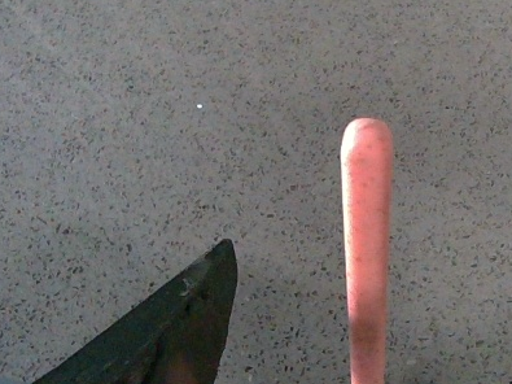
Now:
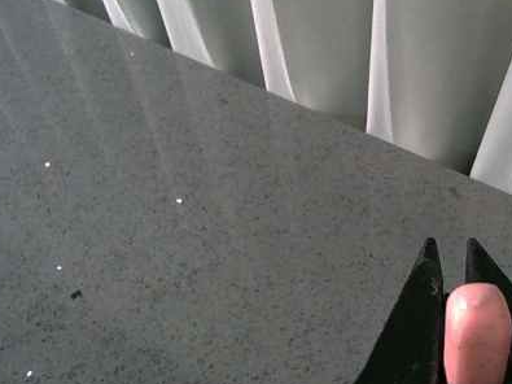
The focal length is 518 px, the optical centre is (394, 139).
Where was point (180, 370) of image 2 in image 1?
out of view
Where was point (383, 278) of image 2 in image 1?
[52, 81]
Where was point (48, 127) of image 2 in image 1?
out of view
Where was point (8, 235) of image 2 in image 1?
out of view
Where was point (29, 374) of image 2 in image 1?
out of view
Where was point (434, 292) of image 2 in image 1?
on the gripper
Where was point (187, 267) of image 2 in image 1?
out of view
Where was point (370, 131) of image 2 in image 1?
out of view
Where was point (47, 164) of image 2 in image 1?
out of view
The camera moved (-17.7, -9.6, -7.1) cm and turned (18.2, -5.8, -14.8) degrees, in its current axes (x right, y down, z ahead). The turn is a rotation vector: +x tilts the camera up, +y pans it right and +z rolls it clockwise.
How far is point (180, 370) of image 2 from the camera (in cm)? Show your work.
Same point in image 1: out of view, so can't triangulate
Depth by eye ~ 36.6 cm
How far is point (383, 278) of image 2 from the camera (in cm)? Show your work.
Same point in image 1: (52, 81)
Lens distortion: too large to triangulate
Depth by eye ~ 43.0 cm
